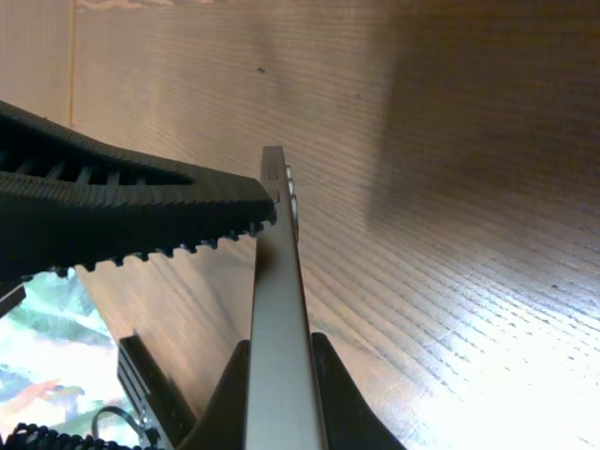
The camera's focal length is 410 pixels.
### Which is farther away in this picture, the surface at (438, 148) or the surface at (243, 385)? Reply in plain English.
That's the surface at (438, 148).

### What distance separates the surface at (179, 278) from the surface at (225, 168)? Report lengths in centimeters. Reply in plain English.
Somewhere around 14.0 cm.

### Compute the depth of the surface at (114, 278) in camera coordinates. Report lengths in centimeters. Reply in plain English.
Around 56.1 cm.

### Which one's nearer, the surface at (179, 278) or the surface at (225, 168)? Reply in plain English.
Closer: the surface at (225, 168)

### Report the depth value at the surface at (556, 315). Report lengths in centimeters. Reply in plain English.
That's 15.6 cm.

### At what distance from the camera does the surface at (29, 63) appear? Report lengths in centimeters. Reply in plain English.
It's roughly 61.2 cm from the lens.

